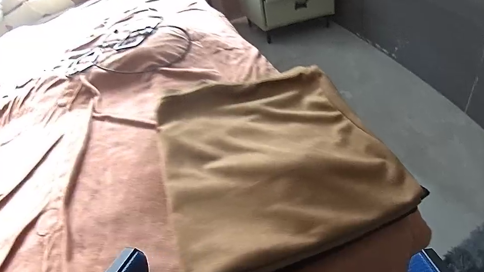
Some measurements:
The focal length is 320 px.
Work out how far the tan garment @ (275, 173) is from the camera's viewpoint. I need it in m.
approximately 0.377 metres

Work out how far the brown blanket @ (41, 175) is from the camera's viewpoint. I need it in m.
approximately 0.453 metres

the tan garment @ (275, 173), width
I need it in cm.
approximately 27.7 centimetres

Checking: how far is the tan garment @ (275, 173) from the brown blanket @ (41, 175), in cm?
approximately 42.7 centimetres

